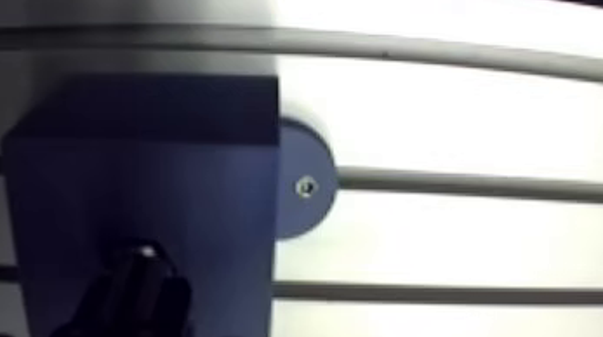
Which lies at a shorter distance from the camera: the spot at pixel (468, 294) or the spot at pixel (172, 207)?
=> spot at pixel (172, 207)
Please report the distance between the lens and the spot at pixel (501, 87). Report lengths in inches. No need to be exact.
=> 9
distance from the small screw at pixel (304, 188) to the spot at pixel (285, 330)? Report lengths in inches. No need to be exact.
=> 3
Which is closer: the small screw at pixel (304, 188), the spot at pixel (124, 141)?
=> spot at pixel (124, 141)
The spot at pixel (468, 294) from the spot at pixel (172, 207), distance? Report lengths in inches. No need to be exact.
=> 6
